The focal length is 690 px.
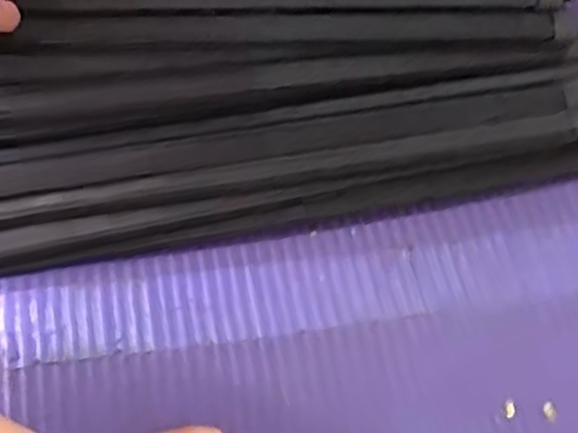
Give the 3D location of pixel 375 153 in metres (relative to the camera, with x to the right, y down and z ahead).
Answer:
(0.057, -0.041, 0.453)

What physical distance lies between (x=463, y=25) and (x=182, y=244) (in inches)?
9.15

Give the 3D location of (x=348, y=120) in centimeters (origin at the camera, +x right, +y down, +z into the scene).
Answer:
(3.9, -6.3, 45.0)

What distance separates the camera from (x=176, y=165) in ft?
1.43

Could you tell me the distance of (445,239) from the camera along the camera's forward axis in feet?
1.54

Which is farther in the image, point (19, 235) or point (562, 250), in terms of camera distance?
point (562, 250)

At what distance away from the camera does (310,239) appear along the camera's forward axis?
464 millimetres

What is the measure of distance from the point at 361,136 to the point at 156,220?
14.3 cm

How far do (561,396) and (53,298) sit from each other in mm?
318

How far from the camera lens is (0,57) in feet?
1.36

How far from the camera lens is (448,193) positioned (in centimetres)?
47.3

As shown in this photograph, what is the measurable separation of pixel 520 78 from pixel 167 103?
0.23 meters

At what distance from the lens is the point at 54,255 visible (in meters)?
0.42

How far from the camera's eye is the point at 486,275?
460 millimetres

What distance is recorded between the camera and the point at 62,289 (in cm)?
42.8

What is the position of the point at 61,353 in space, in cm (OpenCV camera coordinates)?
(-13.6, 8.2, 40.9)

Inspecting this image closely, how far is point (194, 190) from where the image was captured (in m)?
0.43

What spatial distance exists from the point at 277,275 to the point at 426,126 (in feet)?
0.46

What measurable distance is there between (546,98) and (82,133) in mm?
306

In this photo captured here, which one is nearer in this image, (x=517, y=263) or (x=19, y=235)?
(x=19, y=235)
